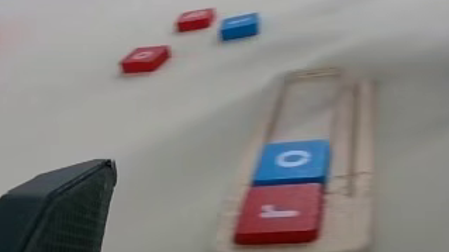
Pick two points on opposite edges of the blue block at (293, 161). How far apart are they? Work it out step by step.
Real size: about 3.1 cm
Endpoints: (257, 163), (328, 161)
Apparent size = sqrt((328 - 257)^2 + (163 - 161)^2) = 71 px
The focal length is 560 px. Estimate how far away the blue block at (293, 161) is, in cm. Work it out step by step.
Distance from the camera = focal length * real size / apparent size = 560 * 3.1 / 71 = 24.5 cm
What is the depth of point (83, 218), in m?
0.086
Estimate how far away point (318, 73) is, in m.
0.337
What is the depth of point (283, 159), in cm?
24.8
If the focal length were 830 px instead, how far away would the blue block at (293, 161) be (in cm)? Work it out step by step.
Distance from the camera = focal length * real size / apparent size = 830 * 3.1 / 71 = 36.2 cm
